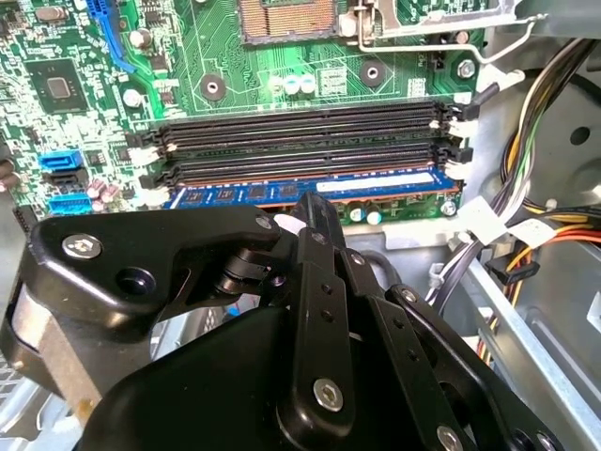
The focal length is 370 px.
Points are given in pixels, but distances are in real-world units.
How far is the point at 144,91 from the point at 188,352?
147 mm

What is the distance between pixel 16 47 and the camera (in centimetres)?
16.4

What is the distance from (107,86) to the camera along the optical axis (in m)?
0.173

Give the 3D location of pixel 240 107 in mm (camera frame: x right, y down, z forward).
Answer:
(-28, -56, 179)

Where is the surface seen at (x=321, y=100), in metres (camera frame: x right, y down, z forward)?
(0.011, -0.060, 0.178)

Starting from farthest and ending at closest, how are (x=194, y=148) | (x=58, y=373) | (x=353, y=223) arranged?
(x=353, y=223) → (x=194, y=148) → (x=58, y=373)

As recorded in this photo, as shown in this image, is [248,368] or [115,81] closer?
[248,368]

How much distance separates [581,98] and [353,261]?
163 mm

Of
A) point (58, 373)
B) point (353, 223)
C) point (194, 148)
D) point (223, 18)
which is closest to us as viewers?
point (58, 373)

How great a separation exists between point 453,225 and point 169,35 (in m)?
0.179

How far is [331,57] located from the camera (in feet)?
0.553

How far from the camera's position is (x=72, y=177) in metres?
0.188

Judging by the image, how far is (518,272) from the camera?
0.203 m

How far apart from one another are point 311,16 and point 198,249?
0.123m

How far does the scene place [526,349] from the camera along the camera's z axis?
145 millimetres

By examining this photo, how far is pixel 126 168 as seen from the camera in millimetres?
193

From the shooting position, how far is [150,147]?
172 mm

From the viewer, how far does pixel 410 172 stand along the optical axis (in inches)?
7.13

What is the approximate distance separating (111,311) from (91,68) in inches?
5.97

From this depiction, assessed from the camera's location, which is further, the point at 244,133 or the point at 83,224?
the point at 244,133

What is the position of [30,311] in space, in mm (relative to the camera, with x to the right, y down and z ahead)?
(-47, 15, 64)

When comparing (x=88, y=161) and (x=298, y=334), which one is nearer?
(x=298, y=334)

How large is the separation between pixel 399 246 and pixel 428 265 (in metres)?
0.033
